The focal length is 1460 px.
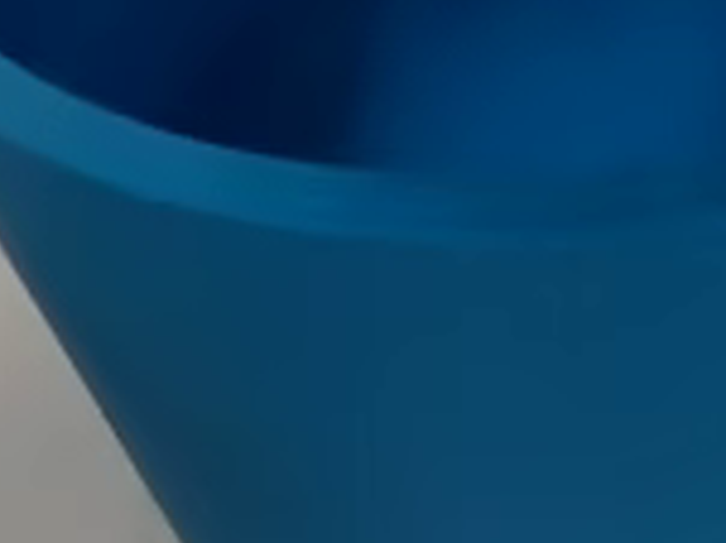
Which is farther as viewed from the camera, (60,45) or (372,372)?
(60,45)

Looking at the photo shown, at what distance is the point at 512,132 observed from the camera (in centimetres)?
24.8

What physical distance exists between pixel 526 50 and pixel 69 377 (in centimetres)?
9.6

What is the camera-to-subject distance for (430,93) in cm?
25.4

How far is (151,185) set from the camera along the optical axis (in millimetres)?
122

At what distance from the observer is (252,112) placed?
249 millimetres

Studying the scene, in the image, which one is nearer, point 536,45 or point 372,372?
point 372,372

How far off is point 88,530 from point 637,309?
5.07 inches

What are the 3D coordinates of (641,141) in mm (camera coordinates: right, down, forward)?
(46, -22, 241)

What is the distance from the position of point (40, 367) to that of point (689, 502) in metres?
0.139

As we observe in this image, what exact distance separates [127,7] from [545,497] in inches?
4.68

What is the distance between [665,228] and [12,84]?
0.059 m

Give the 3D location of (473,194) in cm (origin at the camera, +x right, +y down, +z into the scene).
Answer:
(0.8, -0.6, 11.2)

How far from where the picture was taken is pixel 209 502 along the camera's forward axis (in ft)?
0.547

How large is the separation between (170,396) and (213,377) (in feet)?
0.037

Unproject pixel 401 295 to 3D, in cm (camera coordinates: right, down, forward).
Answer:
(0.3, 0.2, 11.6)

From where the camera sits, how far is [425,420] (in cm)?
12.9

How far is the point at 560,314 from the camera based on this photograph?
11.4 cm

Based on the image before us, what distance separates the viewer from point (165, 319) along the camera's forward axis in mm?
135

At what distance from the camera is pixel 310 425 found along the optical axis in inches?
5.39

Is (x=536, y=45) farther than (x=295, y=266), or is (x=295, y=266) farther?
(x=536, y=45)
